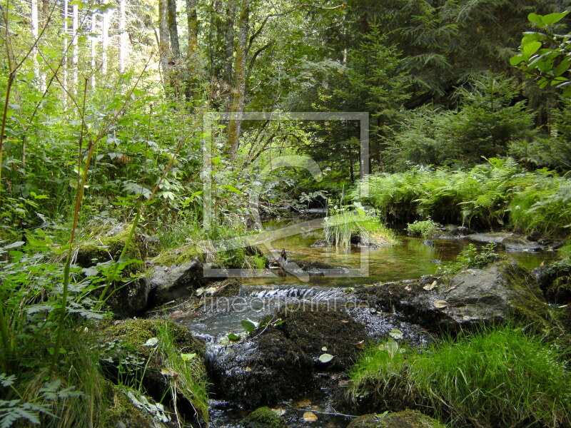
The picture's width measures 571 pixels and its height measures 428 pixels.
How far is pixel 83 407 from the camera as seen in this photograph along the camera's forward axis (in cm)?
146

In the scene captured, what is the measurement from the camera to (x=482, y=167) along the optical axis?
8789mm

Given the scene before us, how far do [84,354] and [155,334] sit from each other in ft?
3.00

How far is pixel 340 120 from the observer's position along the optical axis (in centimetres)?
1265

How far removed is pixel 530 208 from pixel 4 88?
23.1 ft

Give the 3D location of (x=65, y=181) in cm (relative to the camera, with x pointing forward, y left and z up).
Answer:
(394, 225, 33)

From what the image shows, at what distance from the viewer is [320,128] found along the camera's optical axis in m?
12.7

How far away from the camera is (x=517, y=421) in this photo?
2.04 meters

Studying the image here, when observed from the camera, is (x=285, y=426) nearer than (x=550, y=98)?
Yes

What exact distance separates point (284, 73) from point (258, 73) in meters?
0.68

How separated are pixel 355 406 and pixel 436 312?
1.23 m

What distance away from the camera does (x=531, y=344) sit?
2.35m

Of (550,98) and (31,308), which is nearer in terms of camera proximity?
(31,308)

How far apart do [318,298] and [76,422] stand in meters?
2.95

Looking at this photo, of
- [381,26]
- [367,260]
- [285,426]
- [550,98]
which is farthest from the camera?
[381,26]

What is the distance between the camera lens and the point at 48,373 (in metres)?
1.42

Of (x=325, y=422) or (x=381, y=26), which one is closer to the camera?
(x=325, y=422)

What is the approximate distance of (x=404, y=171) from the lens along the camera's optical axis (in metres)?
11.3

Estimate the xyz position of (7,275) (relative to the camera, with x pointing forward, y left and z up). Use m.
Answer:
(1.47, 1.06, -0.24)

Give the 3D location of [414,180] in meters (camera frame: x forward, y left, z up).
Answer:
(9.80, -3.27, 0.86)

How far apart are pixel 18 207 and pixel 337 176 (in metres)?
11.1

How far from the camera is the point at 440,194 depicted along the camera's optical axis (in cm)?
854

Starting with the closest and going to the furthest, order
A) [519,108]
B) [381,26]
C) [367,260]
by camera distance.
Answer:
[367,260], [519,108], [381,26]
